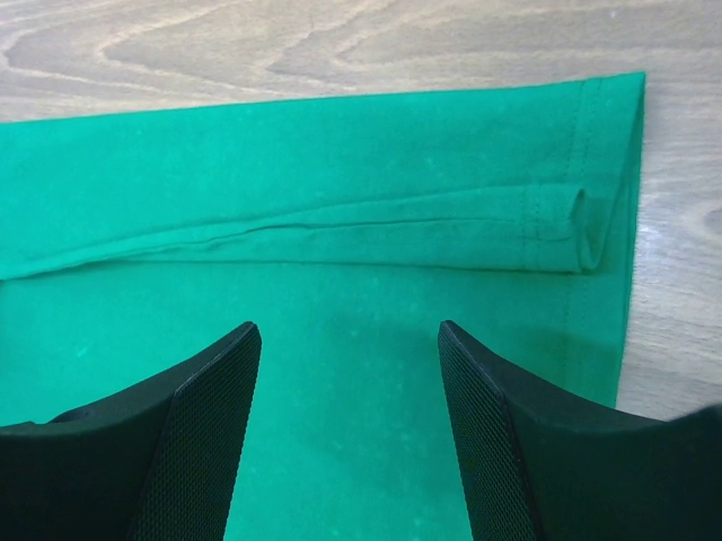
Between point (668, 168) and point (123, 485), the one closer to the camera is point (123, 485).
Point (334, 236) sits 21.6 cm from the camera.
The difference in camera distance, point (218, 64) minus point (557, 97), is 7.0 cm.
Of point (466, 299) and point (69, 121), the camera is closer to point (466, 299).
The straight-line distance between point (218, 64) and point (668, 168) is 22.5 cm.
The segment joining point (123, 485) and point (334, 236) has a length of 15.9 cm.
